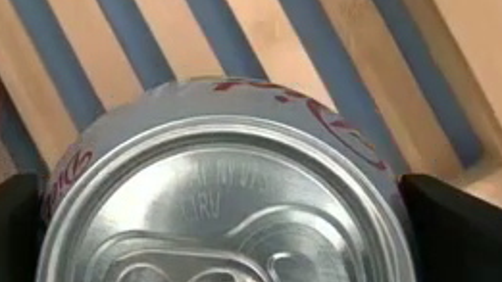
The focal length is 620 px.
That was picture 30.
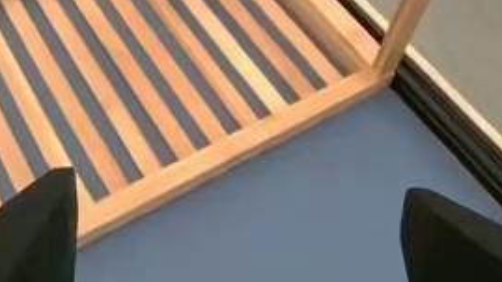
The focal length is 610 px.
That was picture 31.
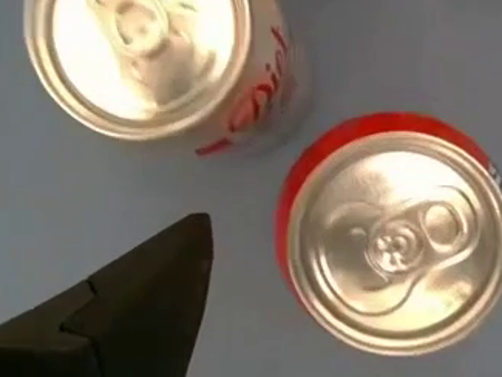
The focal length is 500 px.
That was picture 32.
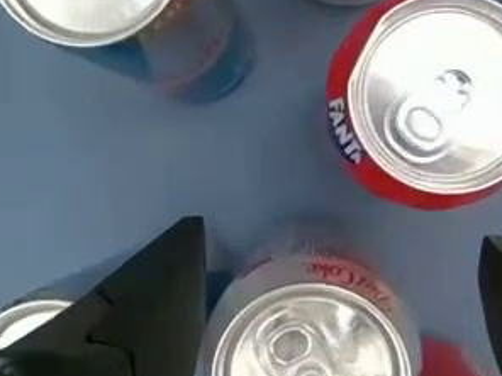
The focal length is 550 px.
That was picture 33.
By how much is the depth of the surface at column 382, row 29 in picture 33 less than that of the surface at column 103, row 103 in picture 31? 0.301 m.
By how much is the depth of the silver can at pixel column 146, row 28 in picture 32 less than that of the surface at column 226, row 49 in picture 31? 0.358 m.
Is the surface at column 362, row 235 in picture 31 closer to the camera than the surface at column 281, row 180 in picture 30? Nope.
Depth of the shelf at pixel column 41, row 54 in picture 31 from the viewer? 0.458 m.
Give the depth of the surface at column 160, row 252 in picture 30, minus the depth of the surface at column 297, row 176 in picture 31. -0.349 m.
